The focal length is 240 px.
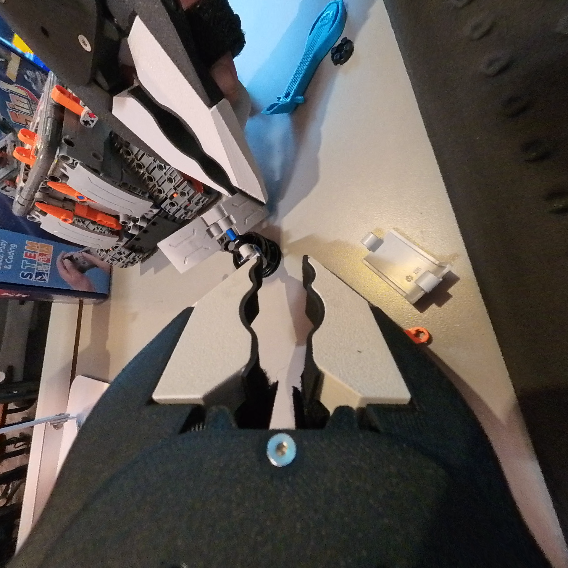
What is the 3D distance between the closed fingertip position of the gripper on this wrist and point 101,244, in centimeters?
19.9

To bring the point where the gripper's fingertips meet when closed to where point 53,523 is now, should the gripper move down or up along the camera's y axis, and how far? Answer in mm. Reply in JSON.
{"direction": "down", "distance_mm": 59}

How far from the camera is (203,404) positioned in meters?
0.062

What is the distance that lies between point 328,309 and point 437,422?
0.152ft

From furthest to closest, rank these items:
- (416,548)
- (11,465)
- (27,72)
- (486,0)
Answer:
(11,465)
(27,72)
(486,0)
(416,548)

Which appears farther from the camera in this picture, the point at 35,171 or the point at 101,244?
the point at 101,244

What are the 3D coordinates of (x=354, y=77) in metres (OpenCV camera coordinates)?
(0.049, -0.144, 0.166)

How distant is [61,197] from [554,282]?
0.309m

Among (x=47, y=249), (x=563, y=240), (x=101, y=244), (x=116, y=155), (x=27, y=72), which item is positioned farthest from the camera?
(x=27, y=72)

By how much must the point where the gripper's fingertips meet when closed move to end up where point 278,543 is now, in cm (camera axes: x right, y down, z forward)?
(-0.1, 5.7, -11.4)

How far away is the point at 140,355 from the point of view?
2.92 inches

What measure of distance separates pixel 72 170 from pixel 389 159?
0.213m

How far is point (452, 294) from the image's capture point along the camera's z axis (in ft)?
0.378

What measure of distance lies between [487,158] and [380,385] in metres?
0.105

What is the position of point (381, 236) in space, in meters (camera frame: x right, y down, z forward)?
(0.057, -0.028, 0.139)

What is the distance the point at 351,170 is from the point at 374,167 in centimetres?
1.4

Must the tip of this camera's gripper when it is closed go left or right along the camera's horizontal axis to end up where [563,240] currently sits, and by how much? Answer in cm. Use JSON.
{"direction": "right", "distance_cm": 9.7}

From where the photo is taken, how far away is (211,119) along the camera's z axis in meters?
0.125

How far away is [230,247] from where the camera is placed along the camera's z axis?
16.3 cm

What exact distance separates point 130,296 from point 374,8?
0.358m

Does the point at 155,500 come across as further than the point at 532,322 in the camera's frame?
No

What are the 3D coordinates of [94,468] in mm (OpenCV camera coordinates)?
(-39, 38, 50)

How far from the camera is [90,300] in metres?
0.335

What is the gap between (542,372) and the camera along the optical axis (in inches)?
3.36

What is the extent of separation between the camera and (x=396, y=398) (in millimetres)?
62

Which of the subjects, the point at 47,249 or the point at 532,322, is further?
the point at 47,249

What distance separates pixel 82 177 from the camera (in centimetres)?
17.1
